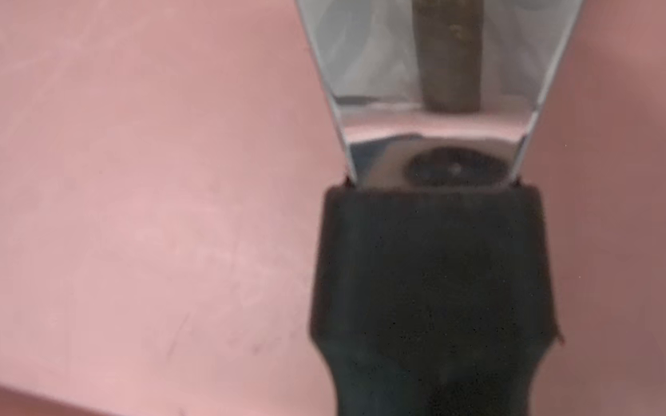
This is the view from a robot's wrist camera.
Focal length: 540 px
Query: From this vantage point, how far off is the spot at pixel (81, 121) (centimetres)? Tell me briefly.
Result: Relative to the camera, the spot at pixel (81, 121) sits at a depth of 11.5 centimetres.
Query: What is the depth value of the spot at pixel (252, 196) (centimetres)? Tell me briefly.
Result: The spot at pixel (252, 196) appears at a camera distance of 11.1 centimetres.
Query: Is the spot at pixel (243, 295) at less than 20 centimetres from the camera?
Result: Yes
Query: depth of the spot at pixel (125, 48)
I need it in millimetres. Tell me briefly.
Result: From the lens, the spot at pixel (125, 48) is about 109 millimetres away.
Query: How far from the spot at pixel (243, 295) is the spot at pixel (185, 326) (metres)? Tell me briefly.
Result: Between the spot at pixel (185, 326) and the spot at pixel (243, 295), the distance is 0.015 metres.
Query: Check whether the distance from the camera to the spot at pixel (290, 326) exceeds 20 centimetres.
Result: No
